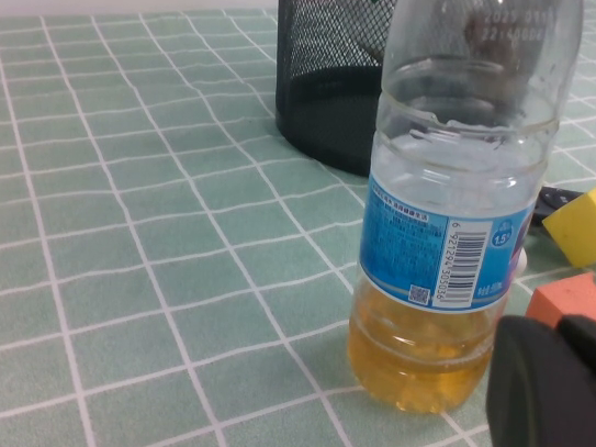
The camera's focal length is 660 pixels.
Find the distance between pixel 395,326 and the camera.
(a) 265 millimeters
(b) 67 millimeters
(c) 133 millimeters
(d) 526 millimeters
(a)

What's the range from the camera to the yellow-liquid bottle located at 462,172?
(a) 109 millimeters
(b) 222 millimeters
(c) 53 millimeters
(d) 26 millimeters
(b)

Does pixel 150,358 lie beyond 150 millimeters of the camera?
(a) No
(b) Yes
(b)

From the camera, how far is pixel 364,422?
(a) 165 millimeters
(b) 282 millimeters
(b)

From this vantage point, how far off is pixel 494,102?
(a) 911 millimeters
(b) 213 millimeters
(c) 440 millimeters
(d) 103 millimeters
(b)

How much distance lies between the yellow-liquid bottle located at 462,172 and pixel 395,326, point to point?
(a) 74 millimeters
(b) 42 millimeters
(a)

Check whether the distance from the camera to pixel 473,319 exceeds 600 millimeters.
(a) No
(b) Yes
(a)

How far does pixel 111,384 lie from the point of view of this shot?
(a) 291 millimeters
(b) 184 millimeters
(a)

